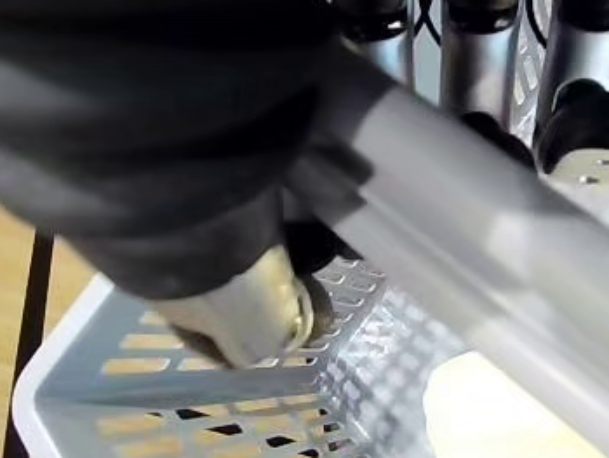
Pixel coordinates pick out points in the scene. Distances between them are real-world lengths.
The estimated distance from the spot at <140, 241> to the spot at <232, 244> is 1.2 centimetres.
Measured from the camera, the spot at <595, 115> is 10.4 centimetres away.
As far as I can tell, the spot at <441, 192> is 7.3 centimetres from the camera.
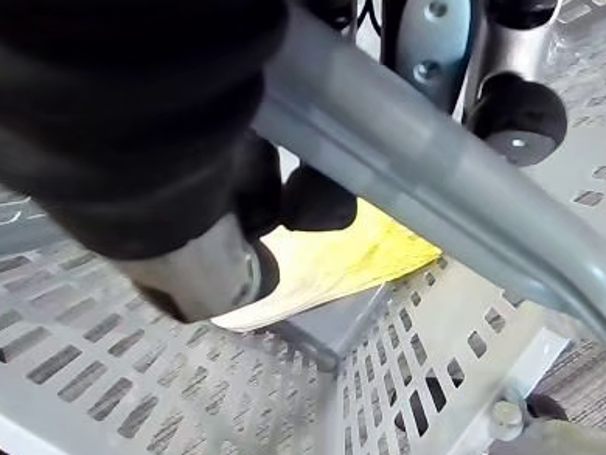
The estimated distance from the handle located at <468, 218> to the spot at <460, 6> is 3.8 centimetres.
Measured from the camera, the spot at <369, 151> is 8.1 centimetres away.
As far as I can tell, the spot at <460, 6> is 8.0 centimetres from the camera.
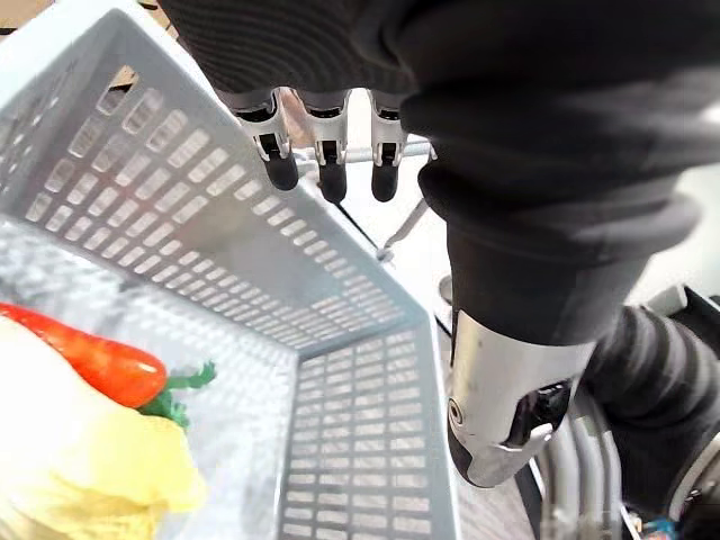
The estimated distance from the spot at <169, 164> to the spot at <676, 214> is 24.0 centimetres.
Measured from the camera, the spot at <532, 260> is 7.4 centimetres away.
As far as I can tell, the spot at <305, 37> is 6.9 centimetres from the camera.
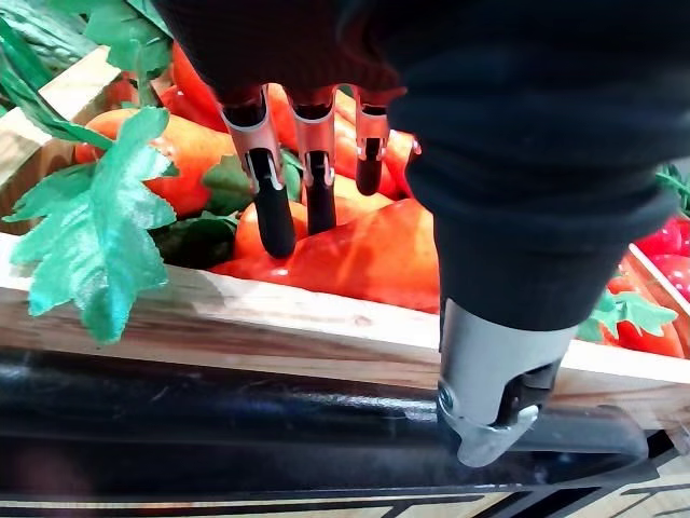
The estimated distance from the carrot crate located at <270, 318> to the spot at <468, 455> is 7.6 centimetres.
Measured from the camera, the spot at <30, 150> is 11.6 centimetres away.
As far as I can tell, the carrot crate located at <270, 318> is 11.4 centimetres from the camera.
